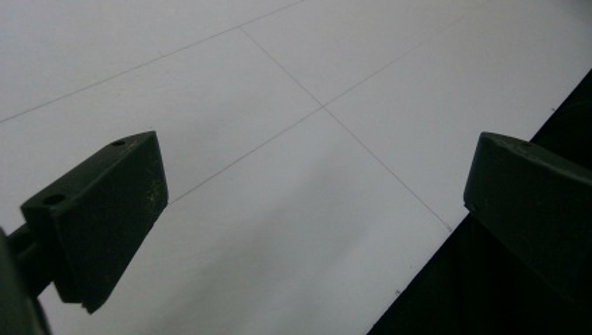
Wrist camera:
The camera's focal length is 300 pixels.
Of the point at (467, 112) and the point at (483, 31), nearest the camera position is the point at (467, 112).
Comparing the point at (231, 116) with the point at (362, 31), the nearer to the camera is the point at (231, 116).
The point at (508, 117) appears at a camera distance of 22.1 cm.
